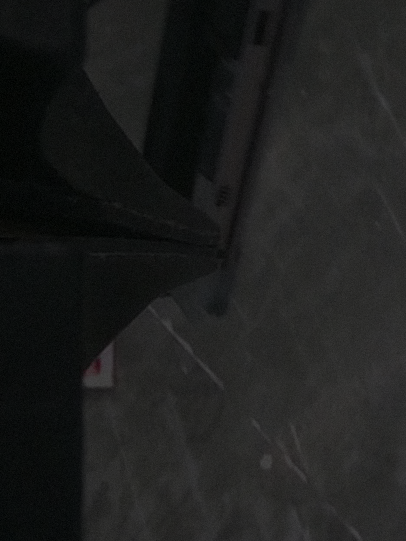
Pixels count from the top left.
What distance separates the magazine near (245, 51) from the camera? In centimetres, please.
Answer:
19.2 centimeters
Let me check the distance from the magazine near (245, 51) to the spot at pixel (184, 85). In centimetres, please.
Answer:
2.3 centimeters
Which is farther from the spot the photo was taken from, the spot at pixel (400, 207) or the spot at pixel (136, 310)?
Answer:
the spot at pixel (400, 207)
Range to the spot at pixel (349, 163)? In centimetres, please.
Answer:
38.5 centimeters
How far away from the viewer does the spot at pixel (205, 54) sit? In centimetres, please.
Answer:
19.8 centimeters
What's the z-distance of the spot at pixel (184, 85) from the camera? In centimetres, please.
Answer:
20.6 centimeters
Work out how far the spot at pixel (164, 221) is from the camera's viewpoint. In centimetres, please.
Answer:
11.0 centimeters
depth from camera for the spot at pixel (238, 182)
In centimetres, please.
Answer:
21.8 centimeters
